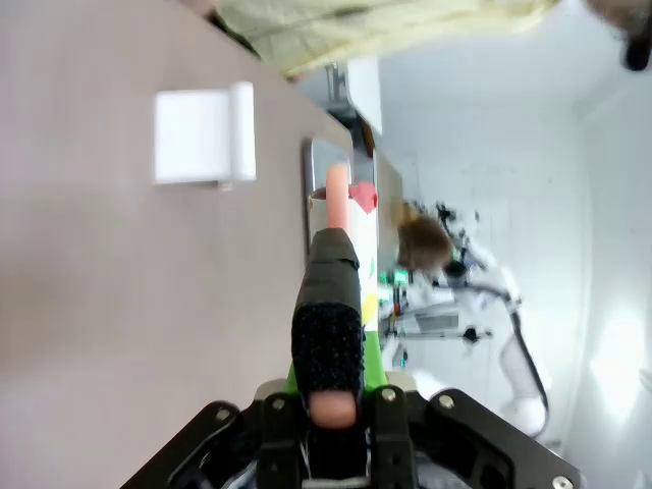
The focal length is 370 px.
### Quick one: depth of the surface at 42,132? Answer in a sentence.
The range from the camera to the surface at 42,132 is 0.7 ft.

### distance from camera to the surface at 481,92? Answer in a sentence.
From the lens, the surface at 481,92 is about 11.2 ft away.

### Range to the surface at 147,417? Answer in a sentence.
Along the camera's viewing axis, the surface at 147,417 is 1.1 ft out.

